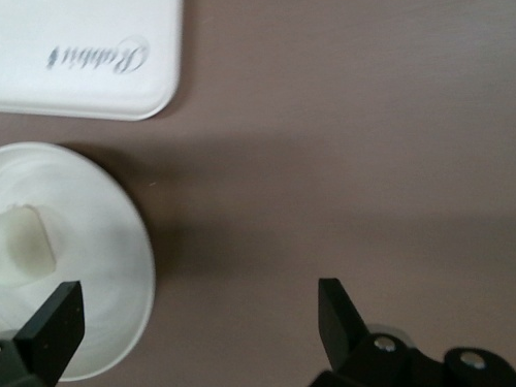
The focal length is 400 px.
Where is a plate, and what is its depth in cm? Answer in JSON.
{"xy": [102, 233], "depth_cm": 31.3}
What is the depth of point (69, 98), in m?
0.31
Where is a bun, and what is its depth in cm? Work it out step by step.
Position in the image: (17, 246)
Endpoints: (1, 213), (26, 283)
Apparent size = √((26 − 1)² + (283 − 213)²) = 74 px
Actual size ≈ 6.0 cm
Depth = focal length × actual size / apparent size = 400 × 6.0 / 74 = 32.4 cm
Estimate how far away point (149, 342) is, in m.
0.33
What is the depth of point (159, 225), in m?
0.31
